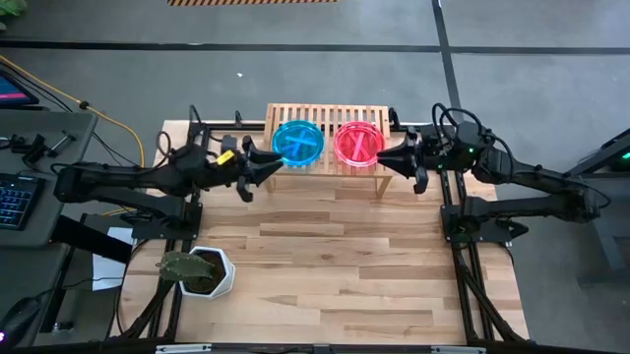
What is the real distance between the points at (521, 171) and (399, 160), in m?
0.266
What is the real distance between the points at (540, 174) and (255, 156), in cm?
63.7
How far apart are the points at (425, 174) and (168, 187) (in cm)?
56.5
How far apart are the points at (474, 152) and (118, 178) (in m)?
0.768
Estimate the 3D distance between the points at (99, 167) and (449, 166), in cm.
77.8
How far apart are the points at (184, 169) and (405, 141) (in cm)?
48.8
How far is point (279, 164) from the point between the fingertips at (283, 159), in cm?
2.0
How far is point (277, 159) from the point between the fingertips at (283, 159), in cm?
2.2
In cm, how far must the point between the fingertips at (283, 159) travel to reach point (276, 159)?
2.3
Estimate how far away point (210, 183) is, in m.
0.720
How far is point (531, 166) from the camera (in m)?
0.689
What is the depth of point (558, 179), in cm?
67.7
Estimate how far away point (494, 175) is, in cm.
67.0
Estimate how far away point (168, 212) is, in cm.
88.3
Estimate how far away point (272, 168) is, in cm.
71.1
